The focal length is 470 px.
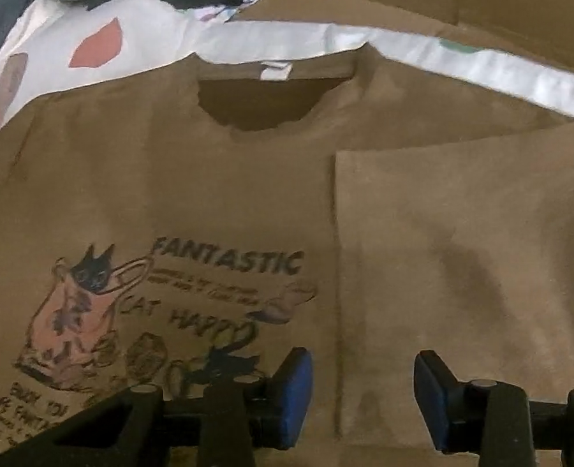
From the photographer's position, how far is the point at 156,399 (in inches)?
3.46

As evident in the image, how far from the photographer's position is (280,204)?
1.043 feet

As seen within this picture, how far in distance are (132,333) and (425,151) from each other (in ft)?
0.742

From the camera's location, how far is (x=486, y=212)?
0.862ft

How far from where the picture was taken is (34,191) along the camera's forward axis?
42.3 centimetres

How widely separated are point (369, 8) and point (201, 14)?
0.213 meters

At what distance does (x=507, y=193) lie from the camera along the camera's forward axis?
0.870 feet

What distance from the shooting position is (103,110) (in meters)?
0.458

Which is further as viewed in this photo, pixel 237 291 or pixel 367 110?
pixel 367 110

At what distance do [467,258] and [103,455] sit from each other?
8.87 inches

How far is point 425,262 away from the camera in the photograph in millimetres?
257

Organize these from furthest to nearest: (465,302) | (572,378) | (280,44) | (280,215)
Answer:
(280,44), (280,215), (465,302), (572,378)

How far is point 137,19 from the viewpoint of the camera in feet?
1.678

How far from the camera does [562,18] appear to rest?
335 millimetres

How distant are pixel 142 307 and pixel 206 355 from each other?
65 millimetres

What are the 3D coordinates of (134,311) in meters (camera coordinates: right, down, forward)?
(-0.103, 0.050, 0.307)

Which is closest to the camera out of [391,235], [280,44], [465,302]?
[465,302]

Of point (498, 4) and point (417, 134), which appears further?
point (498, 4)

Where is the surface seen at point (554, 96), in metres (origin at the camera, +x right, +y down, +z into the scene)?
(0.205, -0.111, 0.320)

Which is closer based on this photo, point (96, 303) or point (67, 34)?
point (96, 303)

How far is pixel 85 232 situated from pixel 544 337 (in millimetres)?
340

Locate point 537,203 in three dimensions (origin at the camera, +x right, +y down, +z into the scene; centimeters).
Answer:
(14.7, -1.9, 25.4)

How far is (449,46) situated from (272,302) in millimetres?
278
